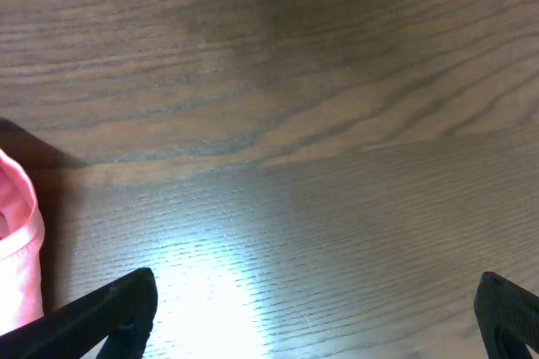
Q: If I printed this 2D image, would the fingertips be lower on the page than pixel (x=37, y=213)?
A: yes
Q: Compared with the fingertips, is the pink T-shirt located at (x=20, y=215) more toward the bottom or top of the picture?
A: top
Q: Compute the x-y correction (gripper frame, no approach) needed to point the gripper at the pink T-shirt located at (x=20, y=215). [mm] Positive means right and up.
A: (-187, -35)
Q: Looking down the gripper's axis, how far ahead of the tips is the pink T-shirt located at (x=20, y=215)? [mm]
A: 101
